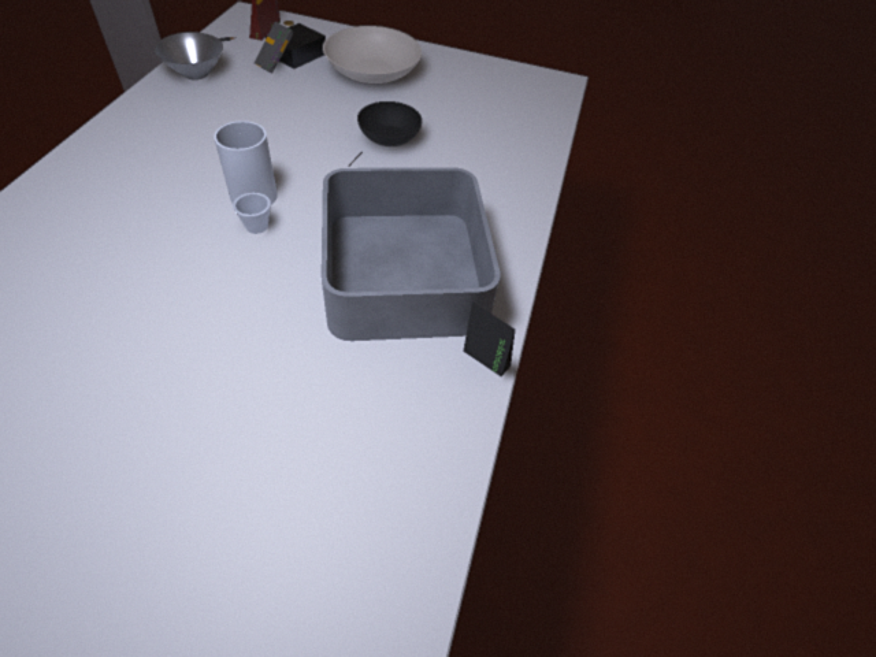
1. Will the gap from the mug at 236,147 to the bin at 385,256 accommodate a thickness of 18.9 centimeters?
No
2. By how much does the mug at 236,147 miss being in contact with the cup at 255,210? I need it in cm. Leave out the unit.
0.9
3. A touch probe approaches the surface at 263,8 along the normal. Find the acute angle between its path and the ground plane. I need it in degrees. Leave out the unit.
1
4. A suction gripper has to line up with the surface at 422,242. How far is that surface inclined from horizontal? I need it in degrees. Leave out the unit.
0
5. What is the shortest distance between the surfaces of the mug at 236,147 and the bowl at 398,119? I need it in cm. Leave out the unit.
18.2
